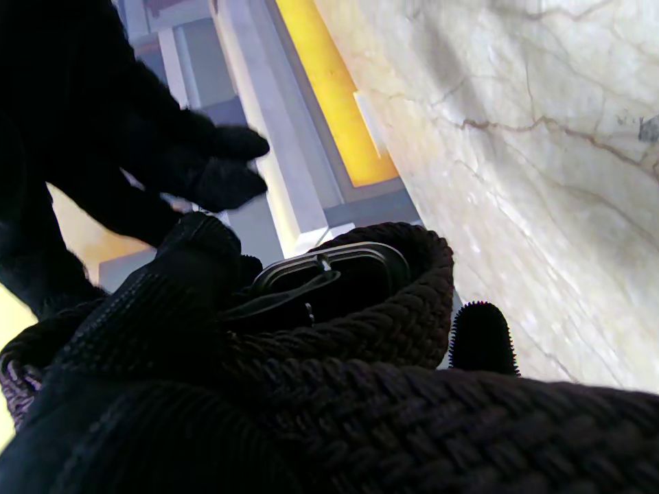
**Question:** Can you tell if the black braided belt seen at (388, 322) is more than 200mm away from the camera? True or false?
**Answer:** false

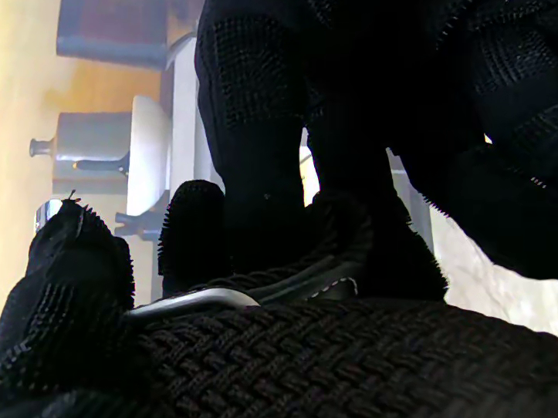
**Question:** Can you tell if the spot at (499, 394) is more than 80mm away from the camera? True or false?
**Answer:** true

